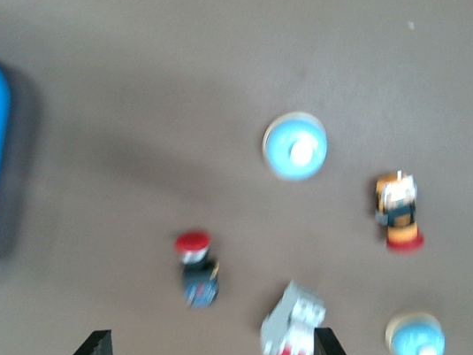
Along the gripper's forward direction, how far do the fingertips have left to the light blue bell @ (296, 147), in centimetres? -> around 16.1cm
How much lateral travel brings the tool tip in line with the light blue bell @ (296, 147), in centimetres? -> right 6.8cm
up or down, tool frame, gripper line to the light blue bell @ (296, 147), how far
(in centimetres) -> up 9.9cm
